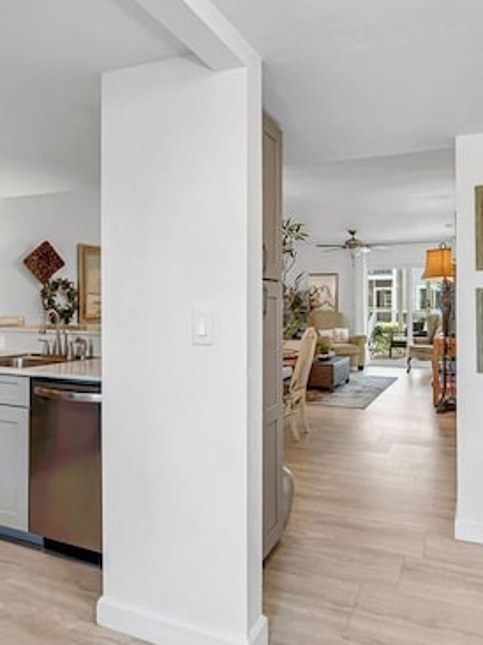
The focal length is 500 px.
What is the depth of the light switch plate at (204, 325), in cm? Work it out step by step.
Endpoints: (203, 304), (203, 346)
Real size ≈ 14.4 cm
Size in pixels = 346 − 304 = 42 px
Distance from the camera = focal length × real size / size in pixels = 500 × 14.4 / 42 = 171.4 cm
